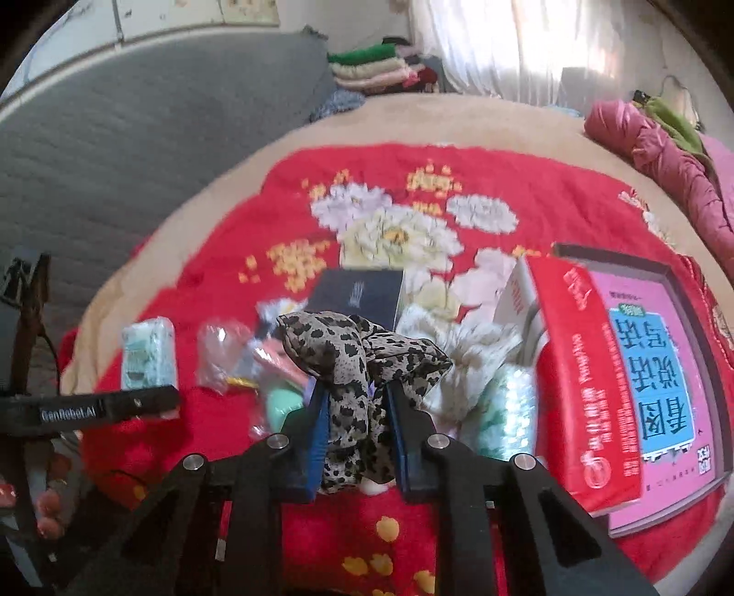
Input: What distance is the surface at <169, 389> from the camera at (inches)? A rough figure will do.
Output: 6in or so.
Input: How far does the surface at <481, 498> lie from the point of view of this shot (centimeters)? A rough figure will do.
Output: Close to 5cm.
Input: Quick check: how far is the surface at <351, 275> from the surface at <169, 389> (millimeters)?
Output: They're about 171mm apart.
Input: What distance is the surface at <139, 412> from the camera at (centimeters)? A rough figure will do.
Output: Close to 13cm.
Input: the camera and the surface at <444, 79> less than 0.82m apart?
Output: No
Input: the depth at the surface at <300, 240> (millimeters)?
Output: 388mm.
